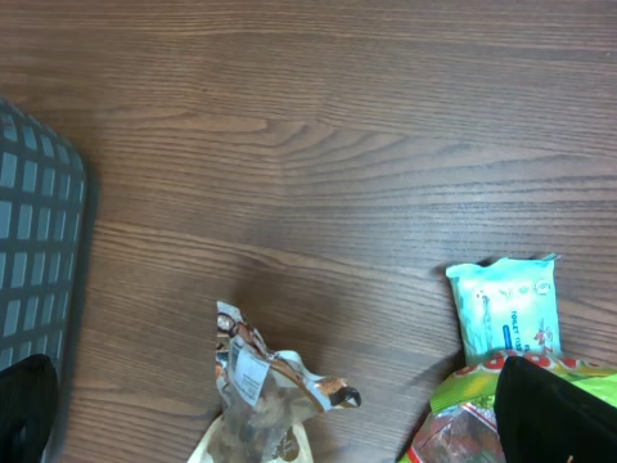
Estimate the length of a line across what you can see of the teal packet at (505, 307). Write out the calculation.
Actual span ≈ 7.1 cm
Edge pixels: (500, 259), (511, 349)
Span in pixels = sqrt((511 - 500)^2 + (349 - 259)^2) = 91 px
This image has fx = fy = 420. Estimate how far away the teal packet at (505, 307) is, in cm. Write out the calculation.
Depth = focal length * actual span / span in pixels = 420 * 7.1 / 91 = 32.8 cm
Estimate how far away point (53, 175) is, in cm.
33.5
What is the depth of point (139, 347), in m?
0.414
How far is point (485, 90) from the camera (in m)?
0.369
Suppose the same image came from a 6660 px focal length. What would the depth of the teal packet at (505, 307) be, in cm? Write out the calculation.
Depth = focal length * actual span / span in pixels = 6660 * 7.1 / 91 = 519.6 cm
